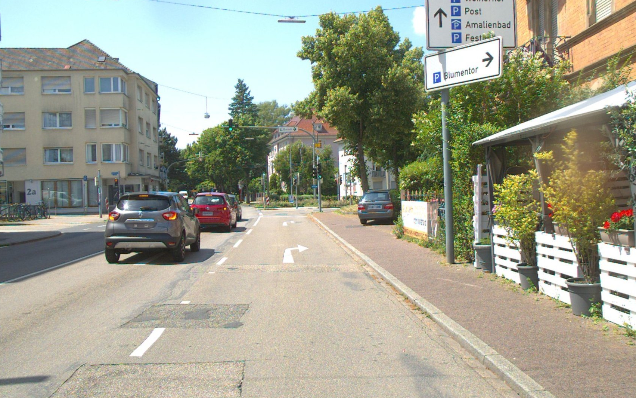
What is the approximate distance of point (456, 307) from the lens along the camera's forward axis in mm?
7925

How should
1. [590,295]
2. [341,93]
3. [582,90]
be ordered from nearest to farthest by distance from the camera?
1. [590,295]
2. [582,90]
3. [341,93]

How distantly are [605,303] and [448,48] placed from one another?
6.46 m

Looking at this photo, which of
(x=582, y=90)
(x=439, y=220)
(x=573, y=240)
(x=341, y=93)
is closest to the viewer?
(x=573, y=240)

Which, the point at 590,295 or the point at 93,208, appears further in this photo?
the point at 93,208

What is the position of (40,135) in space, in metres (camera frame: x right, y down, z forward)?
(-24.33, -5.28, 53.13)

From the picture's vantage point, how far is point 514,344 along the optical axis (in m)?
5.95

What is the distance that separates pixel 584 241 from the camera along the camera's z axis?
23.3 ft

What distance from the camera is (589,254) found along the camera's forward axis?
22.7 feet

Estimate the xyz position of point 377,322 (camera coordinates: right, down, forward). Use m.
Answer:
(0.71, 1.41, 7.25)

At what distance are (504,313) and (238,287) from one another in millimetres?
4578

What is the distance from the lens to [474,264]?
11598mm

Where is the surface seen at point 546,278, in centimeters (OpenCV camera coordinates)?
(315, 104, 831)

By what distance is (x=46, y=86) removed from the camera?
175ft

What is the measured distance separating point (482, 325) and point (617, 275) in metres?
1.56

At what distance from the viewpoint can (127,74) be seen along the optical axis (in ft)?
184

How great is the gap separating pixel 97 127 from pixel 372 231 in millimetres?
37959

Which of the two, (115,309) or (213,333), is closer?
(213,333)

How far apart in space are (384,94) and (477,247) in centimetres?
2542

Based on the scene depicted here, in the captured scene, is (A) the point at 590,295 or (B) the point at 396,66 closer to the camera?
(A) the point at 590,295

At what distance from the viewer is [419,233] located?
17015mm

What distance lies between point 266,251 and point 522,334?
10896 mm

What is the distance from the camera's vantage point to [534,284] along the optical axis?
8.46 metres
